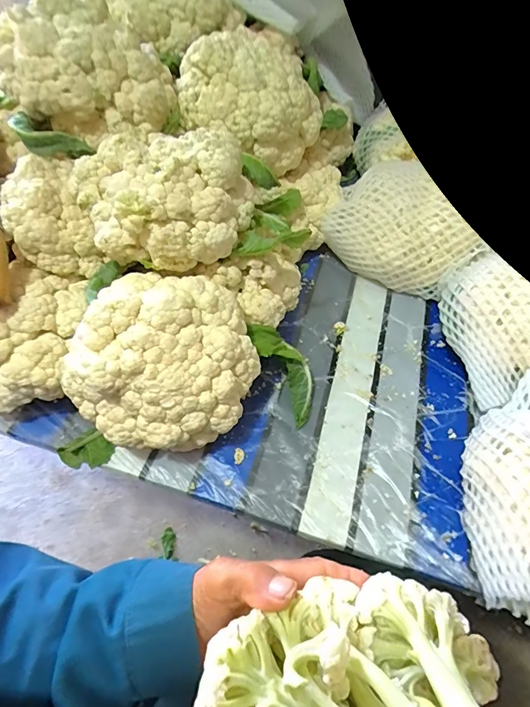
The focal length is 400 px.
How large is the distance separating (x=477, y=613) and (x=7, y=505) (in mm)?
920

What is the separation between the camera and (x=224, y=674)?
20.0cm

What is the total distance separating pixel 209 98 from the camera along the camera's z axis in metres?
0.481

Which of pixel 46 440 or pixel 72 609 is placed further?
pixel 46 440

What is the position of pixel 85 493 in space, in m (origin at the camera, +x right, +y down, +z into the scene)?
(-0.365, 0.285, 0.818)

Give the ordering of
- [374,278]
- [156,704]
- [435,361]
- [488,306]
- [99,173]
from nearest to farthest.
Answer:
[156,704]
[99,173]
[488,306]
[435,361]
[374,278]

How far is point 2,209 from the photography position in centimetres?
41.3

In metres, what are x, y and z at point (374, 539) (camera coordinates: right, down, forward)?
(0.108, 0.184, 0.397)

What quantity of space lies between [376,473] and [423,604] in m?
0.175

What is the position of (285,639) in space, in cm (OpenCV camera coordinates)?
(1.2, 16.4, 23.1)

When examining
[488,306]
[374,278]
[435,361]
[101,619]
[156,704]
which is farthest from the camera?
[374,278]

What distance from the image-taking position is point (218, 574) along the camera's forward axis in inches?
10.08

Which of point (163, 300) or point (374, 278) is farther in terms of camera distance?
point (374, 278)

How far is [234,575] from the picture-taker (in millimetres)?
249

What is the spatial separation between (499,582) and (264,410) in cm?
27.3

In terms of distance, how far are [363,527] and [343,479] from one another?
0.050 m

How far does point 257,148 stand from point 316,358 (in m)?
0.284

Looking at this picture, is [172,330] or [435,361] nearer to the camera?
[172,330]

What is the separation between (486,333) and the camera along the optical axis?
0.453m

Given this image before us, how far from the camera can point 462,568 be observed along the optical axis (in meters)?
0.382

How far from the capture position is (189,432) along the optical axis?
395 millimetres

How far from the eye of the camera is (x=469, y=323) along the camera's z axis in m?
0.467

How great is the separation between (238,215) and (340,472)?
0.980 ft
